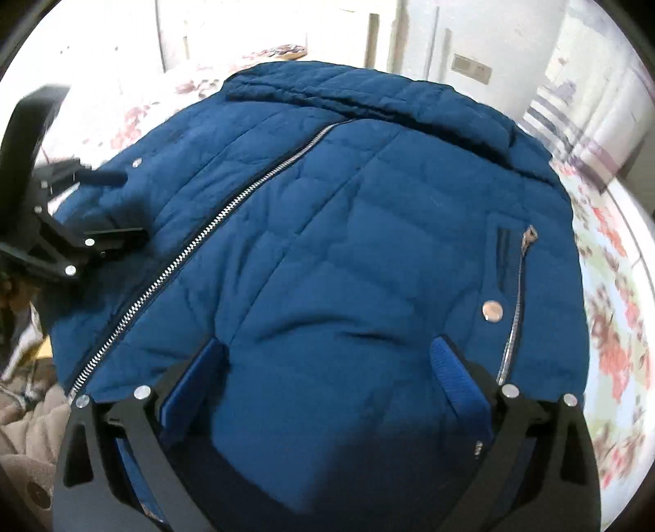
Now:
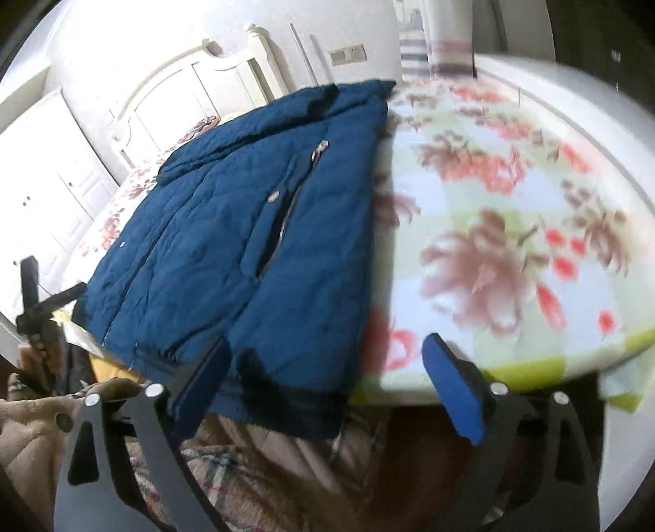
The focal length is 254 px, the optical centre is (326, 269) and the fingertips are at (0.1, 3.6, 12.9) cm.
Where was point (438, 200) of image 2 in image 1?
[594, 396]
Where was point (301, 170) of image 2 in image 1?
[518, 269]
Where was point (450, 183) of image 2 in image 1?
[602, 376]
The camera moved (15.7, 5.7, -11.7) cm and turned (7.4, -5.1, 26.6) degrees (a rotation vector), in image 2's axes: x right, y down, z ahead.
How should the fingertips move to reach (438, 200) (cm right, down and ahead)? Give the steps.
Same point in image 1: (594, 396)
Lens distortion: too large to triangulate
Depth by eye ≈ 17.9 cm
Right of the camera ≈ 8.7 cm
Down from the camera ≈ -5.4 cm
From the fingertips = (right, down, depth) − fingertips = (8.7, -5.4, 17.9) − (0.1, 3.6, 12.9) = (8.6, -9.0, 5.0) cm
Between the fingers? no
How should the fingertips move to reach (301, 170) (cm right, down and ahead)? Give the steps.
Same point in image 1: (518, 269)
Lens distortion: too large to triangulate
Depth by eye ≈ 24.4 cm
Right of the camera ≈ -2.5 cm
Down from the camera ≈ -10.0 cm
From the fingertips = (right, down, depth) − fingertips = (-2.5, -10.0, 24.4) − (0.1, 3.6, 12.9) = (-2.6, -13.6, 11.5) cm
Between the fingers? no
